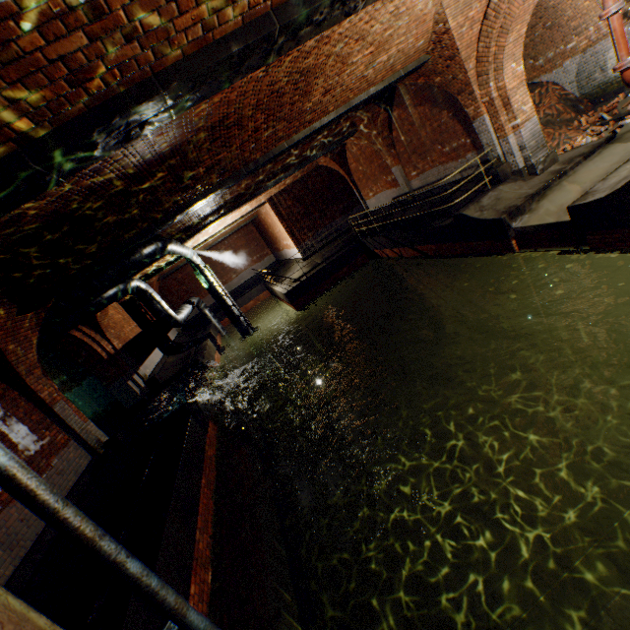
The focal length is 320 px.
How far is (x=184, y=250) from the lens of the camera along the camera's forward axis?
13.4 metres

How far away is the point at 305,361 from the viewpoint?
19.8 meters

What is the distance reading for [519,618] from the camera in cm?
571

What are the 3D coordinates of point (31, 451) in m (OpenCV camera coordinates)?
(-5.82, 2.80, 6.46)

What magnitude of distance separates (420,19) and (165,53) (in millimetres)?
6772

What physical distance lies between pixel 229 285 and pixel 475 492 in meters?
23.4

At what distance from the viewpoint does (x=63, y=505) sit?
4.29ft

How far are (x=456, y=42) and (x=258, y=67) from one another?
24.5 feet

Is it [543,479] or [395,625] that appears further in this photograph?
[543,479]

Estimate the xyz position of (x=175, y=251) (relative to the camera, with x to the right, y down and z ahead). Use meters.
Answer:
(-4.93, -2.25, 11.15)

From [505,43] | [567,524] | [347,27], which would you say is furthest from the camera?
[505,43]

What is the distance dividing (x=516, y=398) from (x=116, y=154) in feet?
36.4

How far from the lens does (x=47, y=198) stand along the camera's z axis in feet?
13.4

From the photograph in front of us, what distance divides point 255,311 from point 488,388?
1901cm

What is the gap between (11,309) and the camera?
6648 millimetres

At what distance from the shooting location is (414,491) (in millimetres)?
9078

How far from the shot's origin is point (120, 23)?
2.25m

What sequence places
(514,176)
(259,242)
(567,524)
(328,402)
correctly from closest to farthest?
(567,524) → (514,176) → (328,402) → (259,242)

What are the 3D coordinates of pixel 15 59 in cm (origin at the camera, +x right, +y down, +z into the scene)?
(-196, -167, 205)

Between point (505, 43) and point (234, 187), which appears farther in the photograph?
point (234, 187)

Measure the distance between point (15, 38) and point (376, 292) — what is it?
16.5 m

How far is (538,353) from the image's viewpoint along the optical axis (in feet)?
31.9

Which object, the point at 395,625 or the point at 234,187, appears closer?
the point at 395,625
